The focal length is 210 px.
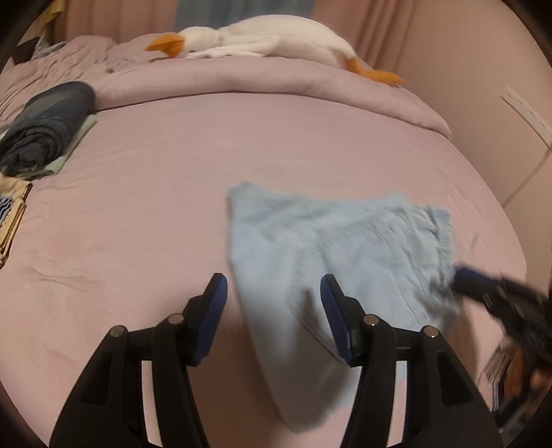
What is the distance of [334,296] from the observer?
0.096 meters

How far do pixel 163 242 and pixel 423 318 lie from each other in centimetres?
25.8

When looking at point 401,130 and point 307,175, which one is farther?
point 401,130

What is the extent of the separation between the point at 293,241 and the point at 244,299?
0.206 ft

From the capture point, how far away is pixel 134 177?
21.8 cm

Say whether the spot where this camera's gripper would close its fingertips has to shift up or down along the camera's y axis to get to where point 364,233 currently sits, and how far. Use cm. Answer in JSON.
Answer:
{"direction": "up", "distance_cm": 2.8}

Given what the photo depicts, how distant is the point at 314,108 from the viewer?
1.374ft

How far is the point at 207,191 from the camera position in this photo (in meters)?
0.225

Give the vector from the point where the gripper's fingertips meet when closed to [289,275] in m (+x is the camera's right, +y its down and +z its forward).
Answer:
(0.010, 0.004, 0.035)

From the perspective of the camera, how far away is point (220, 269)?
0.175 meters

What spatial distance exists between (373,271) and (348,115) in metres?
0.406

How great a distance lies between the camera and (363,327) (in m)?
0.071

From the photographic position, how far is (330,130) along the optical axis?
0.364 m

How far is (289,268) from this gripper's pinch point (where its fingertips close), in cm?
3.9

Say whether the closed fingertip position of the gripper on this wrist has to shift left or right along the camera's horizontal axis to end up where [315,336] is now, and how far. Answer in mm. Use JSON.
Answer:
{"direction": "right", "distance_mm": 28}

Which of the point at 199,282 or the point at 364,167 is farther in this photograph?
the point at 364,167

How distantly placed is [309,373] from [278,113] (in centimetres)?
40.8

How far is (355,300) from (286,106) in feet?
1.382

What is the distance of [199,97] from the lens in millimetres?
377

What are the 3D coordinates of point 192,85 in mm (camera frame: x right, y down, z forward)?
(-182, -301, 358)

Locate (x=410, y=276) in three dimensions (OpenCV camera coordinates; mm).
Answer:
(129, 50, 174)

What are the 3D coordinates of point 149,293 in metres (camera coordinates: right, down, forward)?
(-0.106, 0.056, 0.148)

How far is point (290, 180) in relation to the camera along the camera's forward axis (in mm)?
258

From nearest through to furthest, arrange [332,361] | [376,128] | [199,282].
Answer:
[332,361] → [199,282] → [376,128]

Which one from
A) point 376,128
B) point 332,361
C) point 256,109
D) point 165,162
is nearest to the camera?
point 332,361

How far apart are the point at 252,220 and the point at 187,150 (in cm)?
16.2

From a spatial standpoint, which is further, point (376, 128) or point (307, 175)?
point (376, 128)
